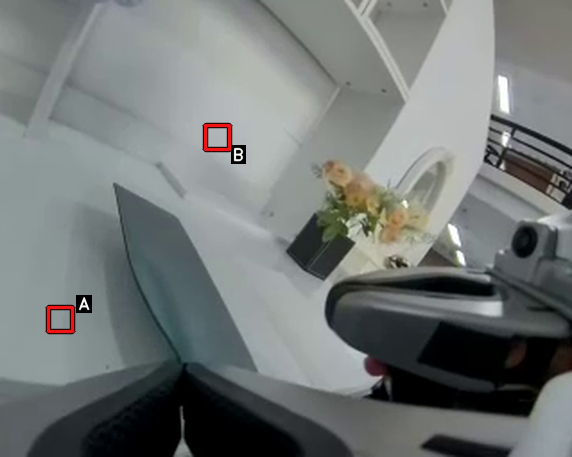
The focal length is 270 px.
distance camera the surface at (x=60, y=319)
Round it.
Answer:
11 cm
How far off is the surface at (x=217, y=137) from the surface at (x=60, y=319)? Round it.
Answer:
69 cm
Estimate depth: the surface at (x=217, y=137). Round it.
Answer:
72 cm
